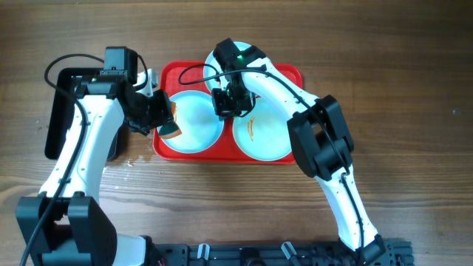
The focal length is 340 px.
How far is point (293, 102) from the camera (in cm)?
58.3
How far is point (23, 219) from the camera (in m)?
0.405
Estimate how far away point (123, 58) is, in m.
0.615
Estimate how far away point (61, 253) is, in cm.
43.4
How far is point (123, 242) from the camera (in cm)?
58.1
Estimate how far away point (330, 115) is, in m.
0.560
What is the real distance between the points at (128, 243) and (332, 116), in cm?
42.3
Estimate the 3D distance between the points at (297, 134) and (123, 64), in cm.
33.6
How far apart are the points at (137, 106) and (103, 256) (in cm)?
29.7
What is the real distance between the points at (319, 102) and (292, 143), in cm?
8.7
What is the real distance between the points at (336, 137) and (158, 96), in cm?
37.3
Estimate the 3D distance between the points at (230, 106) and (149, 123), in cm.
21.6
